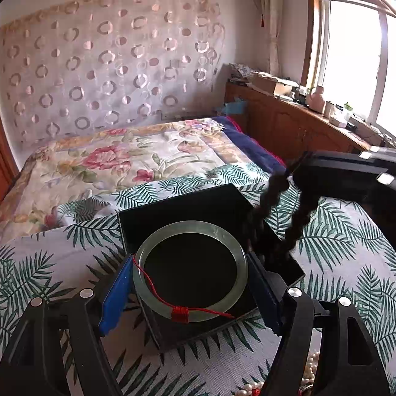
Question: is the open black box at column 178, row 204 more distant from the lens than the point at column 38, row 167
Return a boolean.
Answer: false

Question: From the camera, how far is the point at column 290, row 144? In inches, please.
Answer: Depth: 53.6 inches.

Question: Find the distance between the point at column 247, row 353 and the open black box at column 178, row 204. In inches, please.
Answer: That's roughly 6.4 inches.

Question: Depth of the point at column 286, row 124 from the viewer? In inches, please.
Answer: About 52.5 inches from the camera.

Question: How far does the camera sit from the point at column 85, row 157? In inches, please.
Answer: About 34.5 inches from the camera.

